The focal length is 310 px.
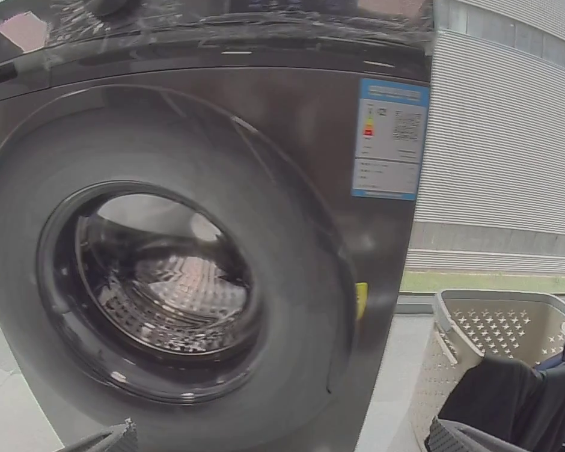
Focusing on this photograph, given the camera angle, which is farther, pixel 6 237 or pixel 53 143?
pixel 6 237

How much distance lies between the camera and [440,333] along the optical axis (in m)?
0.561

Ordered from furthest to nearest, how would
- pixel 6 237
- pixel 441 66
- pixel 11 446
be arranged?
pixel 441 66, pixel 11 446, pixel 6 237

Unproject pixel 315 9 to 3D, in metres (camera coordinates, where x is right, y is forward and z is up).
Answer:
(0.028, 0.242, 0.185)

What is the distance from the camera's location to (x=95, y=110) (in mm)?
248

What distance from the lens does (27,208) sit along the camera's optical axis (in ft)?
0.939

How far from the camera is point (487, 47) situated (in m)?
0.948

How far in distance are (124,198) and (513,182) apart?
1354 millimetres

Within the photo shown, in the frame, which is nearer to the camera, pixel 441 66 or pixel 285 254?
pixel 285 254

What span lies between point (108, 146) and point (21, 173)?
112mm

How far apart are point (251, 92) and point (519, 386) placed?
1.875ft

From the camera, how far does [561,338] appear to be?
1.875ft

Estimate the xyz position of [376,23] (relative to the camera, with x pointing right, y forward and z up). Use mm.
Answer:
(80, 243, 176)

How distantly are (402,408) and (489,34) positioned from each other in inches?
50.41

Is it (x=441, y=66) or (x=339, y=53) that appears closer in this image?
(x=339, y=53)

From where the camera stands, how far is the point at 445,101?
3.331 feet

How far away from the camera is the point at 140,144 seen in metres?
0.262

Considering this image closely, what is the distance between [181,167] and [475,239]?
1264 millimetres

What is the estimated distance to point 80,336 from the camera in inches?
14.93

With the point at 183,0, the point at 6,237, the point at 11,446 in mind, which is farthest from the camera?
the point at 11,446

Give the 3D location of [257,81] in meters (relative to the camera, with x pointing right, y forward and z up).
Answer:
(-0.021, 0.268, 0.128)

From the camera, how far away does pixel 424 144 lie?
284 millimetres

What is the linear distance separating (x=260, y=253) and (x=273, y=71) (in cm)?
16.6
